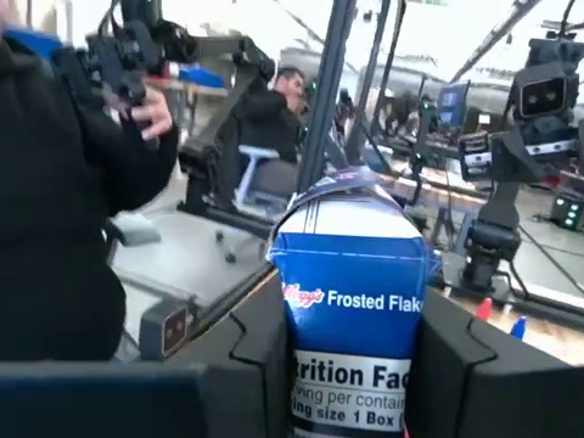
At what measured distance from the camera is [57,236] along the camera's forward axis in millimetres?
600

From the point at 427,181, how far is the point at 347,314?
2053mm

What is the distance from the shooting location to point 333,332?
0.251ft

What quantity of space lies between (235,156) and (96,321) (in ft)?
6.48

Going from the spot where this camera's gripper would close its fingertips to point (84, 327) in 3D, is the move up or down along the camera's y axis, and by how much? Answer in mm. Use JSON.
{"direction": "down", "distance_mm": 158}

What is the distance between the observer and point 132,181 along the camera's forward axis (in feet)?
2.35

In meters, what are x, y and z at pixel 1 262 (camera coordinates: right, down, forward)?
(-0.387, 0.058, 0.537)

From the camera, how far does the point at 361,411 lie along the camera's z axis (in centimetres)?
7.7

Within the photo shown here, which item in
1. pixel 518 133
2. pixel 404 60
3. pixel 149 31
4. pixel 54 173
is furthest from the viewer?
pixel 404 60

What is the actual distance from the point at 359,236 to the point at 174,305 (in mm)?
381

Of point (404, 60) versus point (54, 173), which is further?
point (404, 60)

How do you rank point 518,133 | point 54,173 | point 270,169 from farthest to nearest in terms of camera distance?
point 270,169 → point 54,173 → point 518,133

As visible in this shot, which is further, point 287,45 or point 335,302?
point 287,45

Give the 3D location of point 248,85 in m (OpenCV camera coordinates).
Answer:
(-0.096, -0.298, 0.884)

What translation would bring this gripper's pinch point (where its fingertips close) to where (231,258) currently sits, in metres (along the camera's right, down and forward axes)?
(-0.420, 0.250, 2.592)

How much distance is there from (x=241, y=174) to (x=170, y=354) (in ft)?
7.33

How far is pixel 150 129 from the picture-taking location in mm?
657

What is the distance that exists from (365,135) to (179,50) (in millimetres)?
1693

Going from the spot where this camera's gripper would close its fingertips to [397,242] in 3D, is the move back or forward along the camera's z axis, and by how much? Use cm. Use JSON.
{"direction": "back", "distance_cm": 3.2}

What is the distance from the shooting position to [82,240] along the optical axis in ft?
2.12

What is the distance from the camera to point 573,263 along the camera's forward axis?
13.044 feet

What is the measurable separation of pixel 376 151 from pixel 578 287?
2508mm

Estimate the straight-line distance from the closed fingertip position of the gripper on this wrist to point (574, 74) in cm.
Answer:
45.4

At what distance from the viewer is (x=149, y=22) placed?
635mm

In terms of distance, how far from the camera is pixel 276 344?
0.07 m

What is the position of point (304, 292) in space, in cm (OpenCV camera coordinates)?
(0.3, 1.4, 7.7)

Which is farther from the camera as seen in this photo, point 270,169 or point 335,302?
point 270,169
